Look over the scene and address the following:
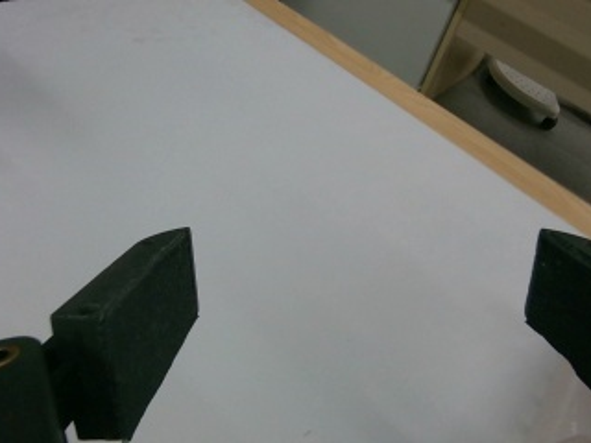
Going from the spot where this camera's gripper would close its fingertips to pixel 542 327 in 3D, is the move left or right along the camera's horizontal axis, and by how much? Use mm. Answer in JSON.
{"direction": "right", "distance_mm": 40}

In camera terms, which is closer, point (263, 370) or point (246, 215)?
point (263, 370)

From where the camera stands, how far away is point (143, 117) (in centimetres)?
38.1

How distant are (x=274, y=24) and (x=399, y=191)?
12.31 inches

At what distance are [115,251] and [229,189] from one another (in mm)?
101

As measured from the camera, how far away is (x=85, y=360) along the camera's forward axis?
0.215 feet

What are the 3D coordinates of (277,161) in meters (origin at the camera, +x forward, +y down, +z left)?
(0.374, -0.056, 0.015)

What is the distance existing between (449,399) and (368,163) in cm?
22.5

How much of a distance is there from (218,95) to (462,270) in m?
0.295

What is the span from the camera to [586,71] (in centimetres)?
113.6

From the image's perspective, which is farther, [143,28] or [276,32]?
[276,32]

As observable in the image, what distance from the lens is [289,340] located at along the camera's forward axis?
10.47 inches

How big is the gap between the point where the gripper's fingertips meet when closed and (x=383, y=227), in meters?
0.240

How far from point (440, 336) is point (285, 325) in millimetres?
115

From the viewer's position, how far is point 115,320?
6.7 cm

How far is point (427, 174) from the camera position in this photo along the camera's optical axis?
40.0cm

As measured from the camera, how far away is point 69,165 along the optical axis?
1.080 feet

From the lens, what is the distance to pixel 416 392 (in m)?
0.257

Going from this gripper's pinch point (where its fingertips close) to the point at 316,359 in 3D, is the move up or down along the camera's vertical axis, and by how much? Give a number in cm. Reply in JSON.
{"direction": "down", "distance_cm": 8.2}

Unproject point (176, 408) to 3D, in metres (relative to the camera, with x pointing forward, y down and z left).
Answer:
(0.229, 0.105, 0.066)

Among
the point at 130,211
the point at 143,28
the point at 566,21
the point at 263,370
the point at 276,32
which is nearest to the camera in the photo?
the point at 263,370

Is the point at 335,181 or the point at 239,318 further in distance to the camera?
the point at 335,181

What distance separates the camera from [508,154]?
0.484m

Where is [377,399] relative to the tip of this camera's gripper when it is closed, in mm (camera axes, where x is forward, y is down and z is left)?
(140, 105, -35)

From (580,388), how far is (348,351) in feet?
0.585

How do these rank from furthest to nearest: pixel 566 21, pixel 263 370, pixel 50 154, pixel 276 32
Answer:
1. pixel 566 21
2. pixel 276 32
3. pixel 50 154
4. pixel 263 370

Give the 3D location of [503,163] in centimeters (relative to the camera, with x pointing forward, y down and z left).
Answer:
(46.9, -7.1, -25.3)
